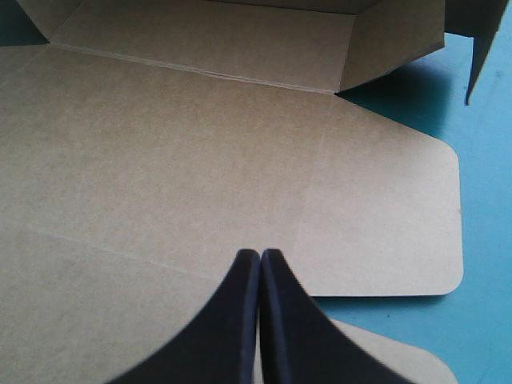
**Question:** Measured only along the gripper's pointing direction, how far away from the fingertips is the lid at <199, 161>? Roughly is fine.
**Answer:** Approximately 7 inches.

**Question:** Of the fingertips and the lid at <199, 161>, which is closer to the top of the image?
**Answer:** The lid at <199, 161>.

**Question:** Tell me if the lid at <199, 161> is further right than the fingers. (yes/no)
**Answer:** No.

